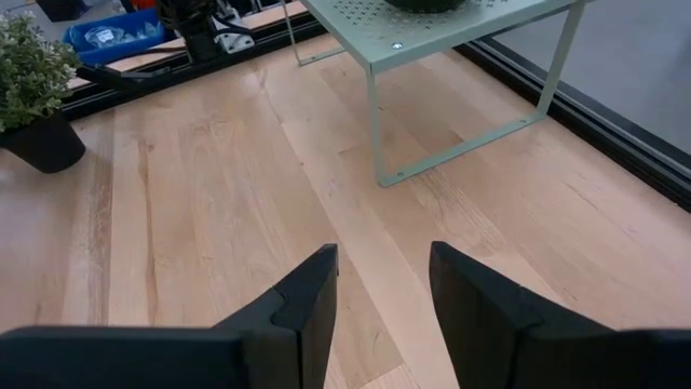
How far away from the viewer does the point at 230,213 sit? Round it.
40 cm
Estimate the camera's range to the point at 567,273. Round it.
30 cm
farther from camera: the point at 280,222 or the point at 289,78?
the point at 289,78
Give me the range from the camera to the point at 347,150. Round it.
44 cm
closest to cam between the point at 469,184 and the point at 61,158?
the point at 469,184
Roughly how far is the point at 61,158 from the point at 347,150 in the actual scene? Round it.
40 cm
Distance from the point at 289,78 to the point at 469,184? Round it.
34 cm
